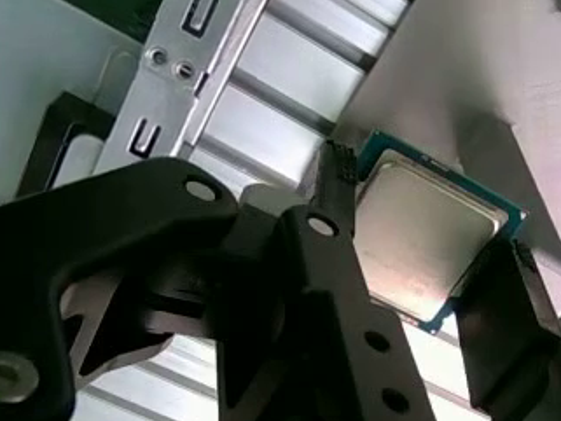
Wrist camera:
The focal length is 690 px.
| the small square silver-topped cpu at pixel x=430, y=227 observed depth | 14.5 cm |
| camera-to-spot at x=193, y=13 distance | 17.4 cm |
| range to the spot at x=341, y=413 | 7.9 cm |
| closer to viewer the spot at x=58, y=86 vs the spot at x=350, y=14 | The spot at x=58, y=86 |
